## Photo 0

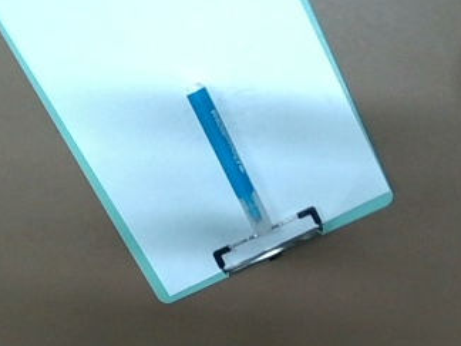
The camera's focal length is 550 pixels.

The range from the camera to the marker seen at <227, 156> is 0.44 m.
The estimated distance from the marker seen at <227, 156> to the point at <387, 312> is 0.20 m.
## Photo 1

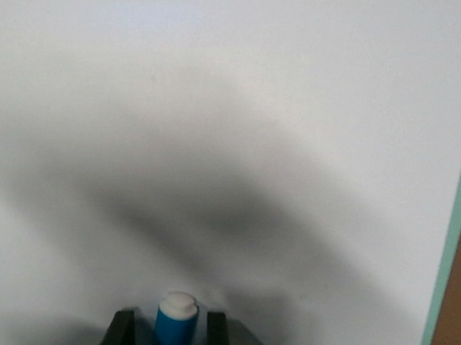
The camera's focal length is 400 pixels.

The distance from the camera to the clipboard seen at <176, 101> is 0.15 m.
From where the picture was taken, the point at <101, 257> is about 0.16 m away.
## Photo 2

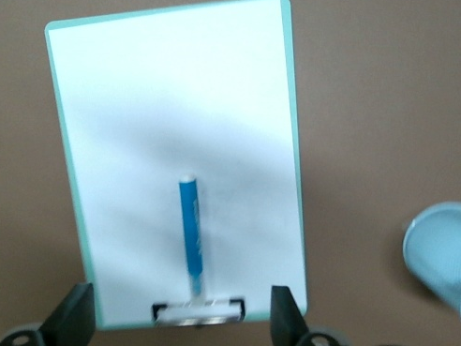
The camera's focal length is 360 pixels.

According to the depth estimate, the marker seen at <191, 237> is 0.34 m from the camera.
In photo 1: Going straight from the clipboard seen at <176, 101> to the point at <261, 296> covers 0.09 m.
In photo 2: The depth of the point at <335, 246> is 0.36 m.
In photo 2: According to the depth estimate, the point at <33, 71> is 0.33 m from the camera.
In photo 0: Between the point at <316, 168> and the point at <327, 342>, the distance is 0.16 m.
